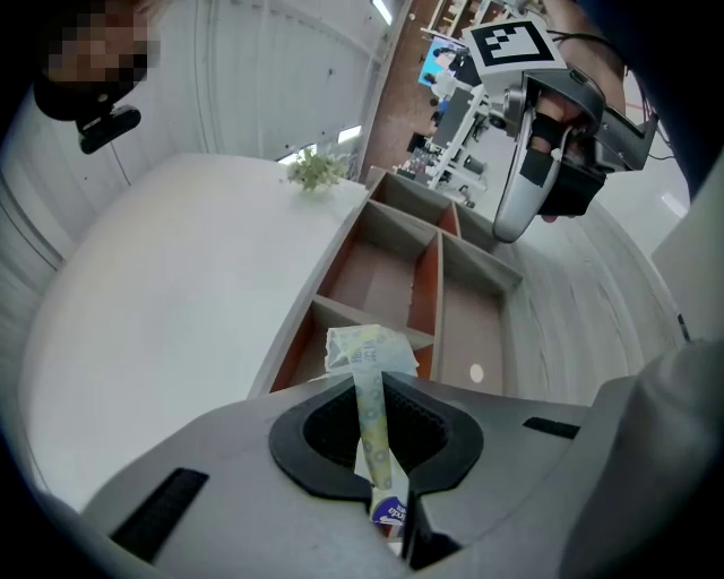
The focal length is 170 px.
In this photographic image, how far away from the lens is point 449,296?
0.49 m

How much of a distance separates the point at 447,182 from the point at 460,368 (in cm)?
336.9

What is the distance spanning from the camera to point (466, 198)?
8.365ft

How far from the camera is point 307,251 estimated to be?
456 mm

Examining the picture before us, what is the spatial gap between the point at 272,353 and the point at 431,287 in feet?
1.19

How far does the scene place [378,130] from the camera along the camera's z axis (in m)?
3.10

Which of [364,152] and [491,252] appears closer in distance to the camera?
[491,252]

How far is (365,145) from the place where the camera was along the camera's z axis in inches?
133.02

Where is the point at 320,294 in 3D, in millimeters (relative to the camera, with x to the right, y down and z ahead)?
(-84, 14, 297)

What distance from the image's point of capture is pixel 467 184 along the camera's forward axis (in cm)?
257.6

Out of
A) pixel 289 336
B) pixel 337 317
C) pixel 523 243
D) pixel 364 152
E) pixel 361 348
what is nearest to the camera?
pixel 361 348

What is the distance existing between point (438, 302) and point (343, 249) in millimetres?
227

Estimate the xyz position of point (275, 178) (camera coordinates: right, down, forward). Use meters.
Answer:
(-0.401, -0.473, 0.614)

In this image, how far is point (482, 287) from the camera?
1.781 feet

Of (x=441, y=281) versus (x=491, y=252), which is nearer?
(x=441, y=281)

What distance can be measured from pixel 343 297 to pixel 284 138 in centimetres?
247.9

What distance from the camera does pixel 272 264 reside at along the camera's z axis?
1.349 feet
